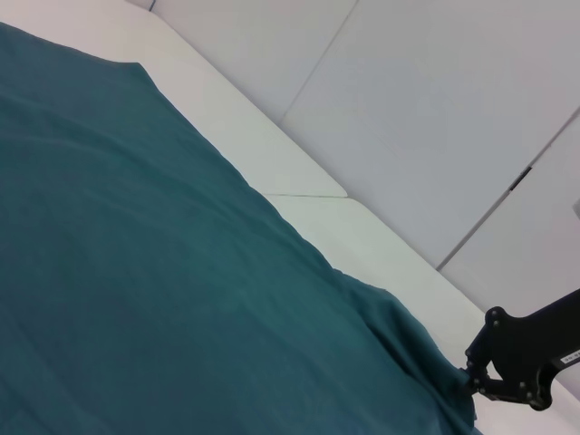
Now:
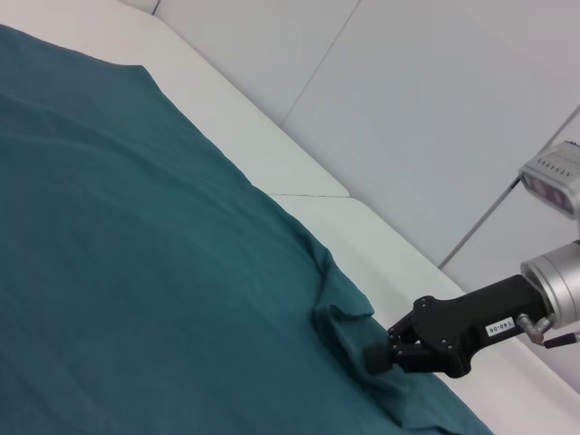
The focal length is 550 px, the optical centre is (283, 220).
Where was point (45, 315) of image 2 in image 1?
[36, 321]
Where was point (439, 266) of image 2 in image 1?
[438, 268]
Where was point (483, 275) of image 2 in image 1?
[481, 277]
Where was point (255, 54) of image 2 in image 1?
[253, 52]
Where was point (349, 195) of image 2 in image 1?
[347, 195]
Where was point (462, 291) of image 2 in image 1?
[460, 293]
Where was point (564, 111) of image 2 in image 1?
[564, 113]
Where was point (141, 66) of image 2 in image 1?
[138, 63]
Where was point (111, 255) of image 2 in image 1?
[104, 258]
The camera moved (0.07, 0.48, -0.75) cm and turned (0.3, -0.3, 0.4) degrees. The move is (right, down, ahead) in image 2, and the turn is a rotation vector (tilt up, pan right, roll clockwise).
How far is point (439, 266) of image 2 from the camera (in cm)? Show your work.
In image 1: (438, 268)
Lens distortion: small
Without the rotation = (438, 268) rotated by (-0.3, 0.3, -0.4) degrees = (442, 270)
Disparity in y = 270 - 266 = 4 px, too small to triangulate
Depth by eye ~ 85.5 cm
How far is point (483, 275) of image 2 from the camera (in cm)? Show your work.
In image 1: (481, 277)
Lens distortion: small
Without the rotation = (481, 277) rotated by (-0.3, 0.3, -0.4) degrees = (485, 279)
Disparity in y = 279 - 275 = 4 px, too small to triangulate
Depth by eye ~ 81.9 cm
